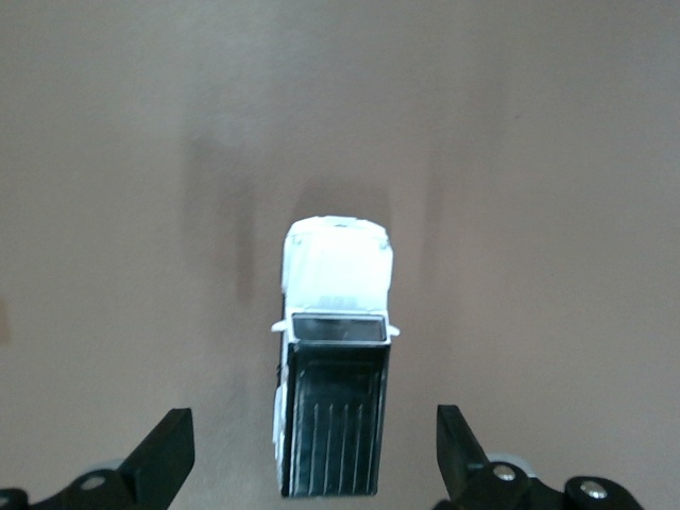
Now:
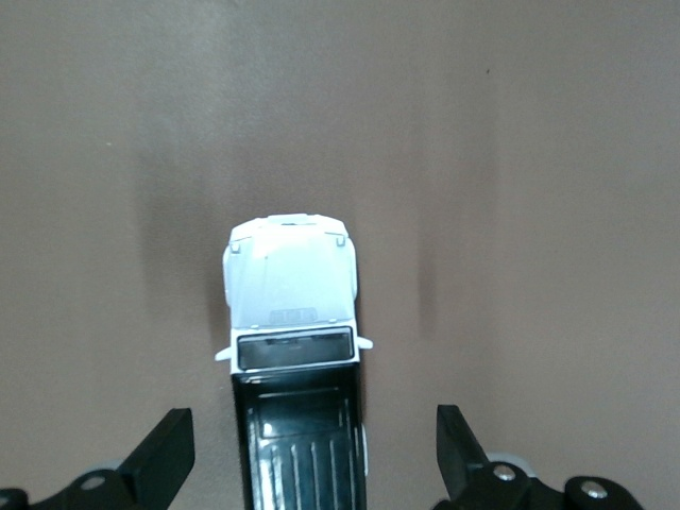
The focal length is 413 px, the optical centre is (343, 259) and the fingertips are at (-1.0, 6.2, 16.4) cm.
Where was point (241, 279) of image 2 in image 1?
[300, 267]
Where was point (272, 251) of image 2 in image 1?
[327, 247]
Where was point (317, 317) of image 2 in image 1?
[357, 305]
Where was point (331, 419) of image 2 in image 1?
[362, 387]
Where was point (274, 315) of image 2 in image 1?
[323, 299]
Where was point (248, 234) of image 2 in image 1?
[307, 230]
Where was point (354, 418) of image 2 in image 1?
[378, 390]
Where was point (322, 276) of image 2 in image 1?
[362, 271]
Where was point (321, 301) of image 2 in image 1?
[361, 292]
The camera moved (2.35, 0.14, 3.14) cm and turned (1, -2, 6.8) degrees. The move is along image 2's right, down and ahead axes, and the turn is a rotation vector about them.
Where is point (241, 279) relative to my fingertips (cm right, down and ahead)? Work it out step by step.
Same point in image 1: (300, 267)
Lens distortion: small
Corrected for the turn = (300, 267) rotated by (-1, 2, -6.8) degrees = (316, 278)
Parallax in x = 316 − 241 = 75 px
Pixels from centre = 316 − 343 = -27 px
Depth = (focal length × move right − pixels from centre × move ahead) / parallax = (413 × 2.35 − (-27) × 3.14) / 75 = (970.55 − (-84.78)) / 75 = 1055.33 / 75 = 14.1 cm
Right of the camera = (x − centre x) × depth / focal length = (241 − 343) × 14.1 / 413 = -3.5 cm
Down from the camera = (y − centre y) × depth / focal length = (279 − 259) × 14.1 / 413 = 0.7 cm
Offset = (right, down, depth) − fingertips = (-3.5, 0.7, 14.1) − (-1.0, 6.2, 16.4) = (-2.5, -5.5, -2.3) cm
If I closed now, would that point be between the fingertips? no
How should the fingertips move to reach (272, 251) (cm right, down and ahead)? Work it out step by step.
Same point in image 1: (327, 247)
Lens distortion: small
Corrected for the turn = (327, 247) rotated by (-1, 2, -6.8) degrees = (341, 255)
Parallax in x = 341 − 272 = 69 px
Pixels from centre = 341 − 343 = -2 px
Depth = (focal length × move right − pixels from centre × move ahead) / parallax = (413 × 2.35 − (-2) × 3.14) / 69 = (970.55 − (-6.28)) / 69 = 976.83 / 69 = 14.2 cm
Right of the camera = (x − centre x) × depth / focal length = (272 − 343) × 14.2 / 413 = -2.4 cm
Down from the camera = (y − centre y) × depth / focal length = (251 − 259) × 14.2 / 413 = -0.3 cm
Offset = (right, down, depth) − fingertips = (-2.4, -0.3, 14.2) − (-1.0, 6.2, 16.4) = (-1.4, -6.5, -2.2) cm
If I closed now, would that point be between the fingertips? no
